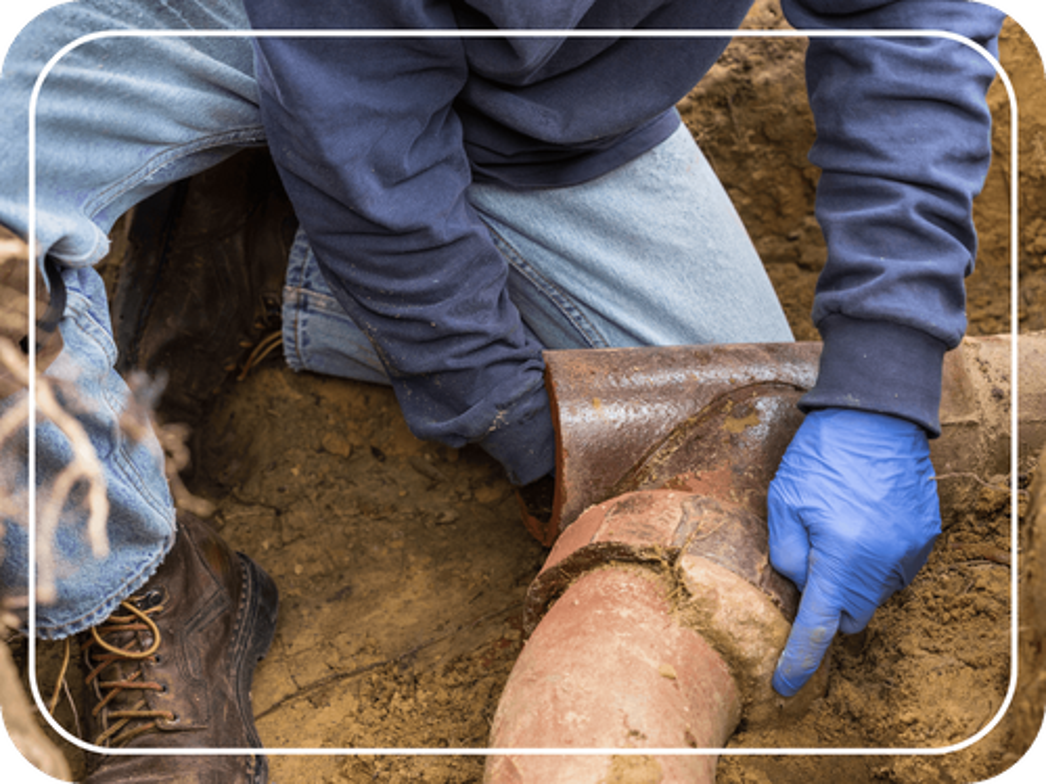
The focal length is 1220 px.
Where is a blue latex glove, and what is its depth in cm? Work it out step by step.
Pixel: (848, 525)
Edges: (791, 695), (879, 414)
Size in pixels = sqrt((879 - 791)^2 + (695 - 414)^2) = 294 px
Physical size ≈ 17.0 cm
Depth = focal length * physical size / size in pixels = 1220 * 17.0 / 294 = 70.5 cm
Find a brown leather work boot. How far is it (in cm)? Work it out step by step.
Pixel: (203, 279)
Edges: (162, 412), (252, 149)
Size in pixels = sqrt((252 - 162)^2 + (412 - 149)^2) = 278 px
Physical size ≈ 21.5 cm
Depth = focal length * physical size / size in pixels = 1220 * 21.5 / 278 = 94.4 cm
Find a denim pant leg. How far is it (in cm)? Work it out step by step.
Pixel: (586, 268)
Edges: (285, 314), (749, 243)
Size in pixels = sqrt((749 - 285)^2 + (314 - 243)^2) = 469 px
Physical size ≈ 34.1 cm
Depth = focal length * physical size / size in pixels = 1220 * 34.1 / 469 = 88.7 cm
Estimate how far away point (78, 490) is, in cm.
71.1
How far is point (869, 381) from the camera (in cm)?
71.5
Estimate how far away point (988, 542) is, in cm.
76.4
